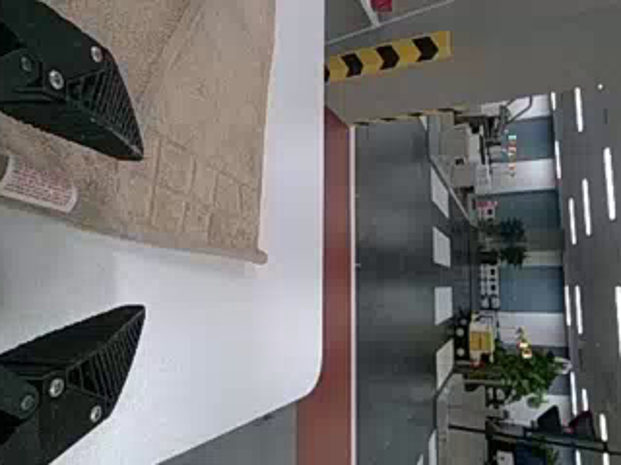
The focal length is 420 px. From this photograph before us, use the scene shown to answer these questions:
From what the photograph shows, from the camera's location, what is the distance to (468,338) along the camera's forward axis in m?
8.233

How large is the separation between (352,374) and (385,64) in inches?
79.81

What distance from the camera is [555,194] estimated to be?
12937mm

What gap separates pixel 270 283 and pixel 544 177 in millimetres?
14663

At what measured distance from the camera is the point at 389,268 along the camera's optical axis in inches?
158.96

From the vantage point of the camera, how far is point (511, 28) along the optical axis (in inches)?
74.67

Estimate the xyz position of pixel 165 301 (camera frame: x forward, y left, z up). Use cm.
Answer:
(27.7, 9.6, -4.6)

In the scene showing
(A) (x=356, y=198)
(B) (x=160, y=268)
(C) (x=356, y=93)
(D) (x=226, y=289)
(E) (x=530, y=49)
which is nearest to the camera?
(B) (x=160, y=268)

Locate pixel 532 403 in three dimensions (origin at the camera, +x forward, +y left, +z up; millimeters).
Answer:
(7598, -3956, -3067)

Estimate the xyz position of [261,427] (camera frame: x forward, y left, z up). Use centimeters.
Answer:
(183.3, 21.8, -85.3)

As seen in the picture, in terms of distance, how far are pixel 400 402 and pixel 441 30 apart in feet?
11.225

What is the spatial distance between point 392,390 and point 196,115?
401.4 centimetres

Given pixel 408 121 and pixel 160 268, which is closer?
pixel 160 268

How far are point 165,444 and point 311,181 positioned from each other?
1.008 ft

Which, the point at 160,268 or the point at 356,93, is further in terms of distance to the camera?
the point at 356,93

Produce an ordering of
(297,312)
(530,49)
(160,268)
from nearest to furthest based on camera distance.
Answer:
(160,268) < (297,312) < (530,49)

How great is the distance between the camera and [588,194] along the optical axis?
8996 millimetres

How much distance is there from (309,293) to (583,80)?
2.562 metres

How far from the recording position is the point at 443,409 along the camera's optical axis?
5924 millimetres

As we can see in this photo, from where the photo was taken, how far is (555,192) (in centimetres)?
1292.8

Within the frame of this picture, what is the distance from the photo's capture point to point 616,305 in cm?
731.0

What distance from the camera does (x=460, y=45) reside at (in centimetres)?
200.7

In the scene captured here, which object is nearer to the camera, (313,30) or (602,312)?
(313,30)
